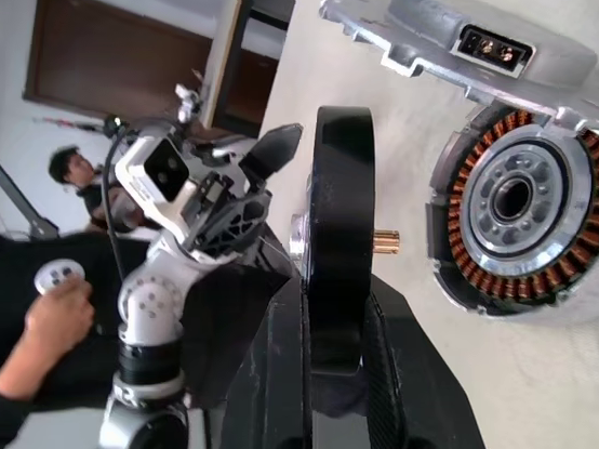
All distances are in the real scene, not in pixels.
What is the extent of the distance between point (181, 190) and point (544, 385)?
0.816 feet

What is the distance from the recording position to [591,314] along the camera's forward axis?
0.17 meters

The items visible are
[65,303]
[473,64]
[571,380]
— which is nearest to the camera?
[473,64]

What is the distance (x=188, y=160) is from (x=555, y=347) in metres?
0.26

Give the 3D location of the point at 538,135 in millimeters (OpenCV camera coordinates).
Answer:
(98, -36, 178)

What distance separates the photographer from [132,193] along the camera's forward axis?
0.31 meters

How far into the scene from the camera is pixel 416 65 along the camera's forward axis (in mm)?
130

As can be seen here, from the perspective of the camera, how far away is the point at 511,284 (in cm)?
18.3

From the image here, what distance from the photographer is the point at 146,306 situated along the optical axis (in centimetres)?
35.0

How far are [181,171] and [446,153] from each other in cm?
18.5

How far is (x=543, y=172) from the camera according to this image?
173 mm

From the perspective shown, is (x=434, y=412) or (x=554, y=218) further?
(x=554, y=218)

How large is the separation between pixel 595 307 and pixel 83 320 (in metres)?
0.66

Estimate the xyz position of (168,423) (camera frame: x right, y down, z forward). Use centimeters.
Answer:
(-11.1, 16.9, 35.3)

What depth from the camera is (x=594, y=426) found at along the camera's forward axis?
171mm

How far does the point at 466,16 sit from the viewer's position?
13.2cm

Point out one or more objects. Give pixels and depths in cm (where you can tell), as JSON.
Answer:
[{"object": "brass shaft stub", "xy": [387, 241], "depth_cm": 10.7}, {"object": "person", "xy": [32, 292]}, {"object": "motor housing", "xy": [515, 221], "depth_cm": 18.4}]

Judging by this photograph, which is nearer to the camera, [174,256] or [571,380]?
[571,380]
